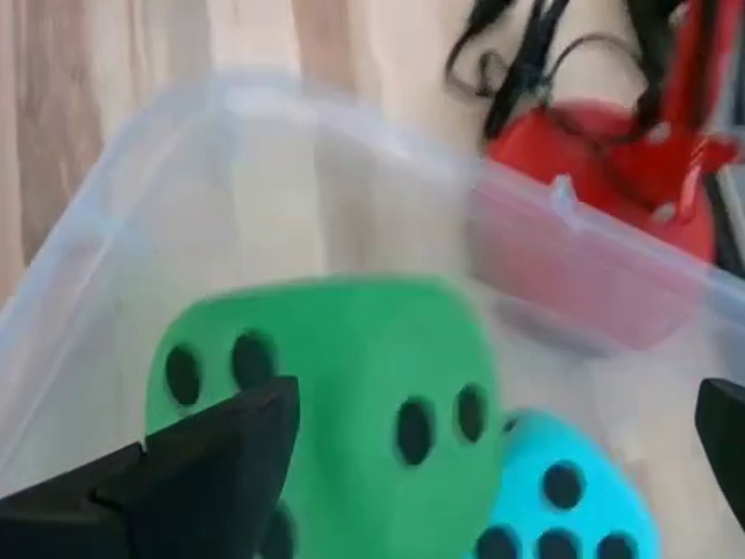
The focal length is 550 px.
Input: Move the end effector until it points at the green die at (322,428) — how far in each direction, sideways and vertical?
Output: 3.9 centimeters to the left / 1.3 centimeters down
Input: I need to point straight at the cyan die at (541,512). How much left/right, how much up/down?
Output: 2.2 centimeters to the right / 8.0 centimeters down
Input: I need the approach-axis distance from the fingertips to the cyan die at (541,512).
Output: ~5.9 centimeters
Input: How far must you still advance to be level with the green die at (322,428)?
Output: ~0.9 centimeters
